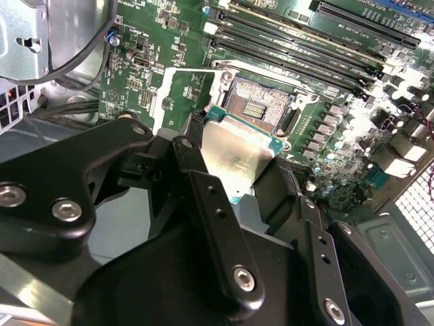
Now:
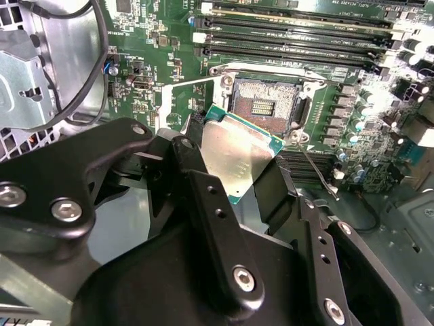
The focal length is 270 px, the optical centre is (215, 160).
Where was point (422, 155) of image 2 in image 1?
[385, 181]
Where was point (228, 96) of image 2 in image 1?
[224, 91]
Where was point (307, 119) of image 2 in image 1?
[293, 130]
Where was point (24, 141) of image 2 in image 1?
[1, 93]
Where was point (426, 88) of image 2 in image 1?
[401, 122]
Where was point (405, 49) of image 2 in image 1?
[391, 84]
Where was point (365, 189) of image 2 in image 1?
[330, 205]
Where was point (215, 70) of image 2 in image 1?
[217, 63]
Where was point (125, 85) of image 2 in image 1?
[123, 58]
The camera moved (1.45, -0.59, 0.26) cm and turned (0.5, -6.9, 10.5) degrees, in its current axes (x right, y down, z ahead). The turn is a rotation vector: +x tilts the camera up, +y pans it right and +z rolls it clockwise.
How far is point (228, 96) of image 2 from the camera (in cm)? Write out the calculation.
In image 1: (224, 91)
Lens distortion: small
With the camera's turn undone = (224, 91) rotated by (-0.5, 6.9, -10.5) degrees = (244, 89)
Shift in x = 244 − 228 = 16 px
Pixels from centre = 244 − 215 = 29 px
Depth = (focal length × move right − pixels from centre × move ahead) ÷ shift = (270 × 1.45 − 29 × 0.26) ÷ 16 = (391.5 − 7.54) ÷ 16 = 383.96 ÷ 16 = 24.0 cm
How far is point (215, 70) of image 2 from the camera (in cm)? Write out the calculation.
In image 1: (217, 63)
Lens distortion: small
With the camera's turn undone = (217, 63) rotated by (-0.5, 6.9, -10.5) degrees = (232, 64)
Shift in x = 232 − 215 = 17 px
Pixels from centre = 232 − 215 = 17 px
Depth = (focal length × move right − pixels from centre × move ahead) ÷ shift = (270 × 1.45 − 17 × 0.26) ÷ 17 = (391.5 − 4.42) ÷ 17 = 387.08 ÷ 17 = 22.8 cm
